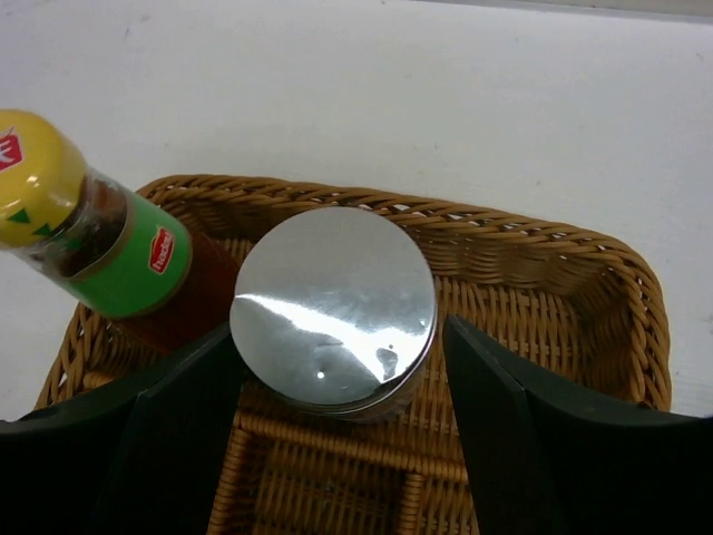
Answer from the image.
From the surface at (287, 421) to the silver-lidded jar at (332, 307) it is 110 mm.
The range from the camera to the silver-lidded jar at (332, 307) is 119 mm.
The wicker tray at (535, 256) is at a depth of 234 mm.
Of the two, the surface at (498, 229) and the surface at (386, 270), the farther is the surface at (498, 229).
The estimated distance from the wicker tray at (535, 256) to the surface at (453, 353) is 121 mm.
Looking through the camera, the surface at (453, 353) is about 138 mm away.
